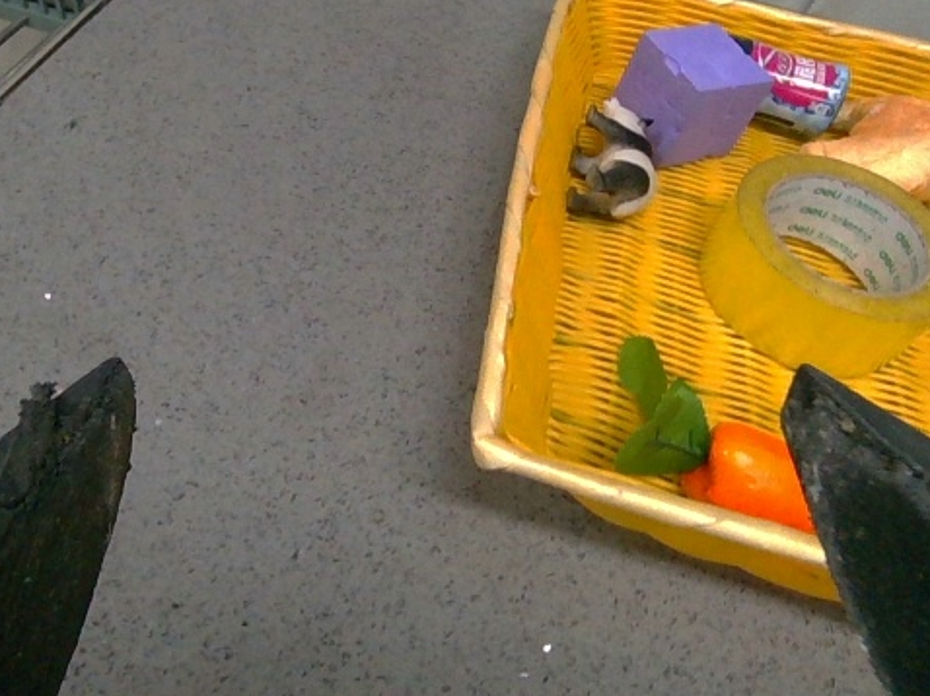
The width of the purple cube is 8.8 centimeters.
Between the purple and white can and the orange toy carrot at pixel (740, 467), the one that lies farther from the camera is the purple and white can.
